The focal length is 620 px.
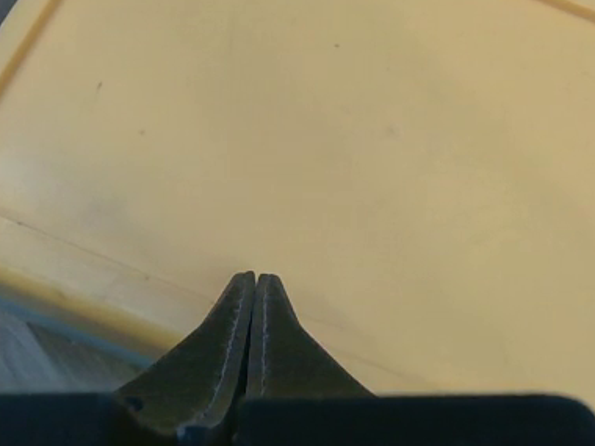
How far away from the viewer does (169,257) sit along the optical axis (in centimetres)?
15.6

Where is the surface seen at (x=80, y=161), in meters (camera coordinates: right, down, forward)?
(-0.057, -0.016, 0.160)

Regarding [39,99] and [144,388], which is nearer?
[144,388]

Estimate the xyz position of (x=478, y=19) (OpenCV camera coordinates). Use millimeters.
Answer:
(58, -65, 196)

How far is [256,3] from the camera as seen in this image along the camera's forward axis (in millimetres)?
186

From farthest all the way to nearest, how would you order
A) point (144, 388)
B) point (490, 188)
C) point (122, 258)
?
point (490, 188) → point (122, 258) → point (144, 388)

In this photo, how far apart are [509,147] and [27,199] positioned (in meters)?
0.136

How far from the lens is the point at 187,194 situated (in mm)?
162

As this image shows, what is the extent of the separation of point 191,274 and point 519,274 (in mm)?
89

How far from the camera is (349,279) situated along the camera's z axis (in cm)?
16.3

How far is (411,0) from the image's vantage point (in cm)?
19.5

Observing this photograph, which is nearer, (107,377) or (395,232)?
(395,232)

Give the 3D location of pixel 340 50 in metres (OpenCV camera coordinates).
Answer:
(0.013, -0.052, 0.185)

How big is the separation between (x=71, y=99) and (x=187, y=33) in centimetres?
3.9

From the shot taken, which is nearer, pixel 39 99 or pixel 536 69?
pixel 39 99

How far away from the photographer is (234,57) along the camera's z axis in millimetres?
179

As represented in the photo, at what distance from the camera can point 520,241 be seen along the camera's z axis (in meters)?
0.174

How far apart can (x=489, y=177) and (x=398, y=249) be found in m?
0.036

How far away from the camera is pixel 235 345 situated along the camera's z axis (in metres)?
0.100

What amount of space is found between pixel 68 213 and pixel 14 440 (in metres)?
0.131

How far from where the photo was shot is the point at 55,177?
6.21 inches

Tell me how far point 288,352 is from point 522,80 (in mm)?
136

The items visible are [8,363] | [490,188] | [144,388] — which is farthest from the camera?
[8,363]
